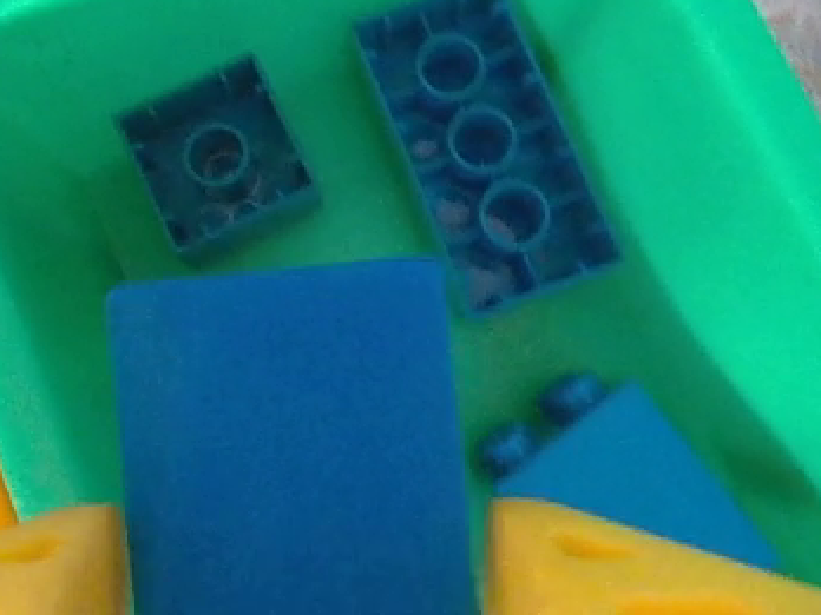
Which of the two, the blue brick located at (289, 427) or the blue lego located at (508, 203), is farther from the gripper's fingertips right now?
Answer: the blue lego
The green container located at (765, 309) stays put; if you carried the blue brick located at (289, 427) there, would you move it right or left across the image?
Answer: right
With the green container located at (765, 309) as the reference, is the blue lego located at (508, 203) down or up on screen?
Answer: up
